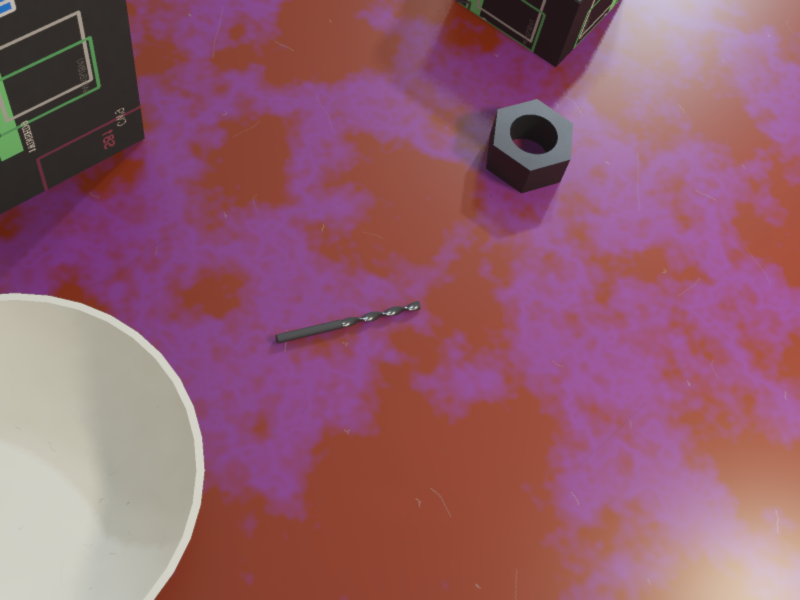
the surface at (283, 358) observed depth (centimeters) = 48.8
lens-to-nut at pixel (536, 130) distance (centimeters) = 55.5
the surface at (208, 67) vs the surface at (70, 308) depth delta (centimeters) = 11.0
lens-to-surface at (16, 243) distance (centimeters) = 49.9
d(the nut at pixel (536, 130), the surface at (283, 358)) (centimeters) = 17.8
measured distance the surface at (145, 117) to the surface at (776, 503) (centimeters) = 34.8
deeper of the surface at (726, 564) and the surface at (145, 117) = surface at (145, 117)
